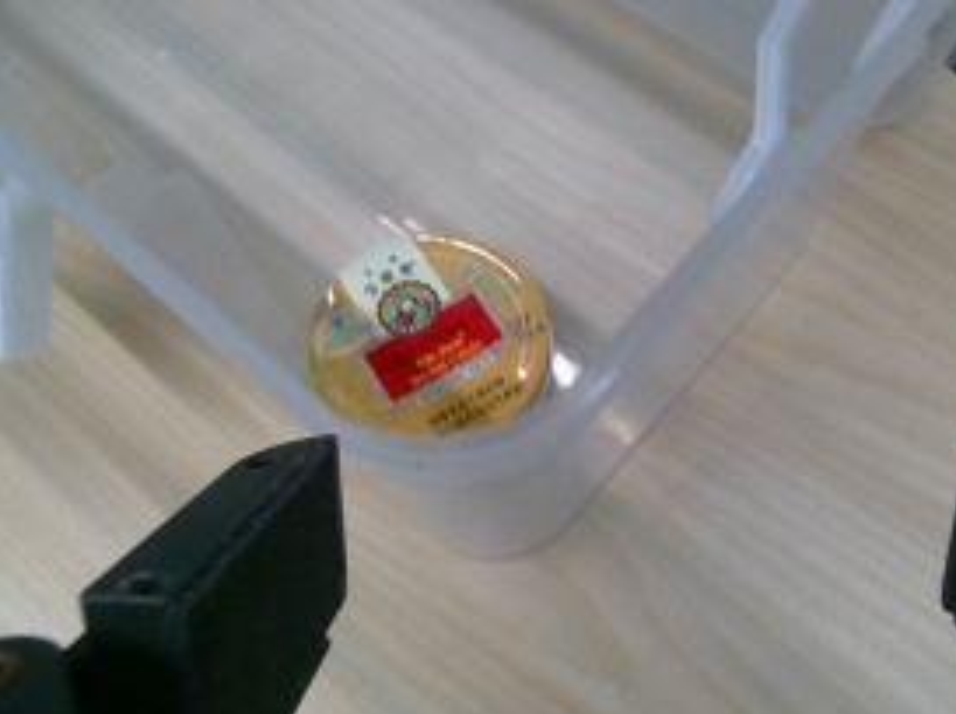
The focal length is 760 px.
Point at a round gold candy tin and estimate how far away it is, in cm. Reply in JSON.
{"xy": [428, 337], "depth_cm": 21.5}
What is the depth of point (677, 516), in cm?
22.5
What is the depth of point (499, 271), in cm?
22.2
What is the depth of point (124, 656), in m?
0.062
